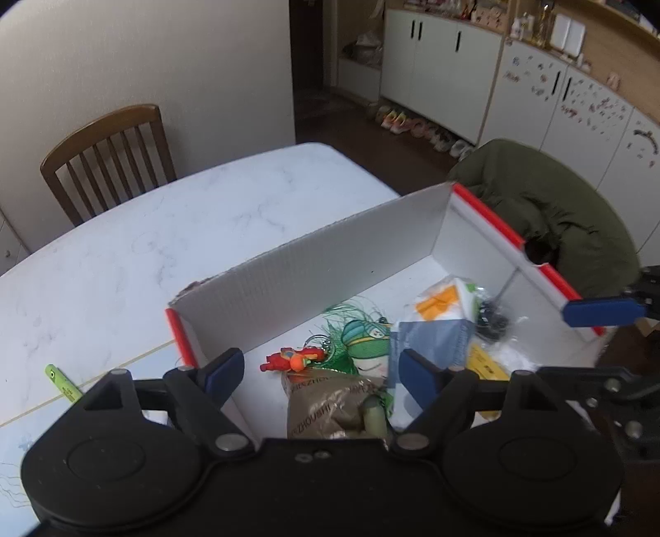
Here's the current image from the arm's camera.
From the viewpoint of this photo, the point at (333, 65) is 242.2 centimeters away.
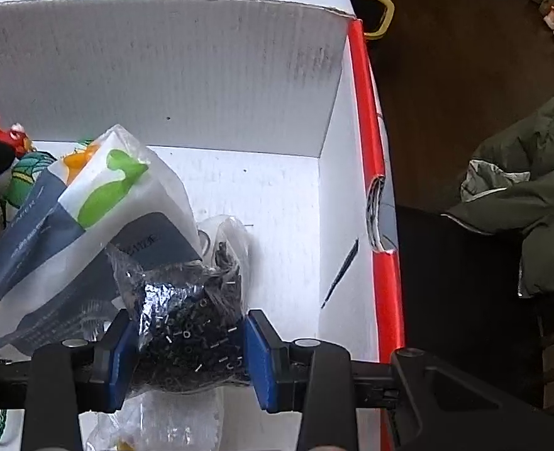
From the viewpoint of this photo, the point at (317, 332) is 24.0 centimeters away.
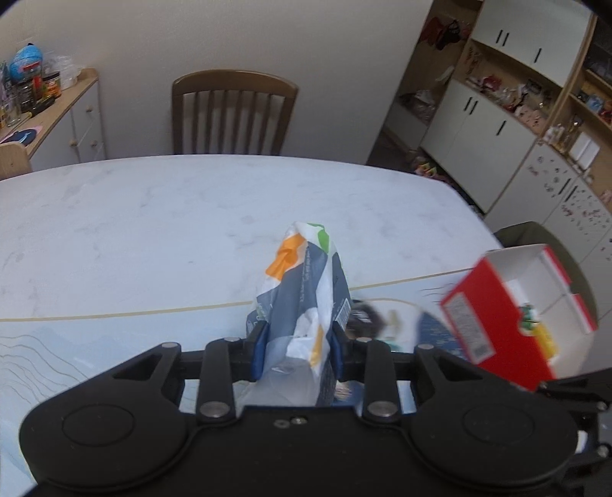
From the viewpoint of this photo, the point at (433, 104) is 225.8 centimeters away.
